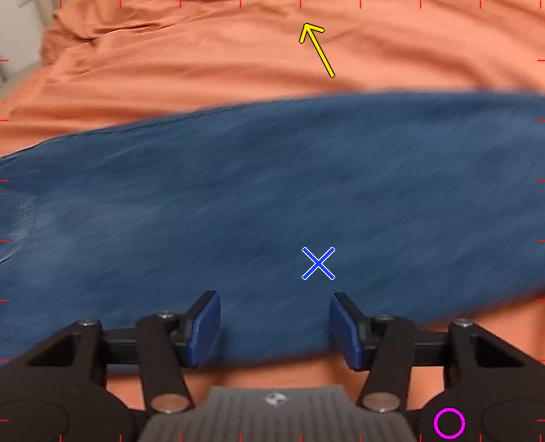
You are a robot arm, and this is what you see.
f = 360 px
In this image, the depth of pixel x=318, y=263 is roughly 21.6 centimeters.
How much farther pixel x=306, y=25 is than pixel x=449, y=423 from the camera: 42.2 centimeters.
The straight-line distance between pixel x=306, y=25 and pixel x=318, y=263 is 40.3 centimeters.
